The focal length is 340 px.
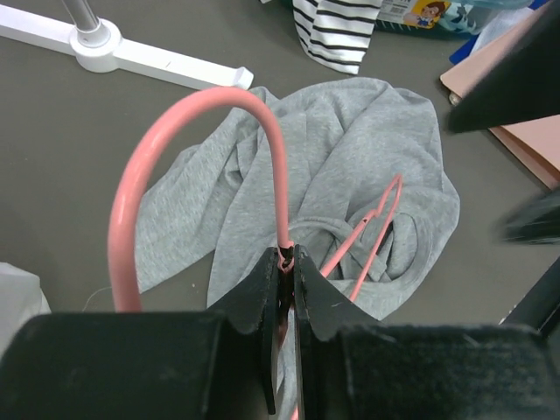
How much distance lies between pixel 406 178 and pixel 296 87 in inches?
6.98

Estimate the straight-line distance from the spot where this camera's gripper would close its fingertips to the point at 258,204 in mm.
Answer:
183

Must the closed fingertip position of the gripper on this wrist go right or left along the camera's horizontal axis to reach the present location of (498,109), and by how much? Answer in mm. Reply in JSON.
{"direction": "right", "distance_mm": 115}

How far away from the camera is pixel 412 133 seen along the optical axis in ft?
1.250

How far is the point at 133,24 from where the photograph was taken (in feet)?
1.426

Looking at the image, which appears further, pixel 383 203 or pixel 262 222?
pixel 383 203

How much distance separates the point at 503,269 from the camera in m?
0.368

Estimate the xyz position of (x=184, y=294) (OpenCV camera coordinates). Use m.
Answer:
(-0.095, 0.080, 0.324)

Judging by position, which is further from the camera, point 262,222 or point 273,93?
point 273,93

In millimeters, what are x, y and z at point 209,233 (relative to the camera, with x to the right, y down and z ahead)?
(-75, 23, 343)

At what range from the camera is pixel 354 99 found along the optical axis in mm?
395

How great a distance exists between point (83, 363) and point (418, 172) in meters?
0.386

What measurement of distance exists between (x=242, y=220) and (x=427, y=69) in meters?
0.335

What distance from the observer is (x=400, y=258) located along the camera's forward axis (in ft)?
1.121

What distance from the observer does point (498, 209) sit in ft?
1.293

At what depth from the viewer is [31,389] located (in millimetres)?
30

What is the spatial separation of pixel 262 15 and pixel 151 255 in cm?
35.5

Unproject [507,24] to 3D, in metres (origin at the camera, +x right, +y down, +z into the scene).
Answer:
(0.331, -0.277, 0.501)

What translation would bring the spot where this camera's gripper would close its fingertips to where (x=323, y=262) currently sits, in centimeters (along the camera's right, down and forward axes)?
(3.7, 3.1, 18.4)

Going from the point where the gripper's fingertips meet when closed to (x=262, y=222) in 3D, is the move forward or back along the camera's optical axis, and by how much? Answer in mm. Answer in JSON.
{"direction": "forward", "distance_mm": 180}

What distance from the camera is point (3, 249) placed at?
12.64 inches

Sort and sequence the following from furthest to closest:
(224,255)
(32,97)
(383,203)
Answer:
(32,97)
(383,203)
(224,255)

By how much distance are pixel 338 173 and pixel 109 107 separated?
0.885 ft

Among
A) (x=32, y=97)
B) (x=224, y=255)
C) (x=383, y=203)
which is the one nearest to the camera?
(x=224, y=255)

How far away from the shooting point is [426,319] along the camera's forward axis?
340mm

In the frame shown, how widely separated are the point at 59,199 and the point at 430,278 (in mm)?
392

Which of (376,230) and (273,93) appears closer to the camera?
(376,230)
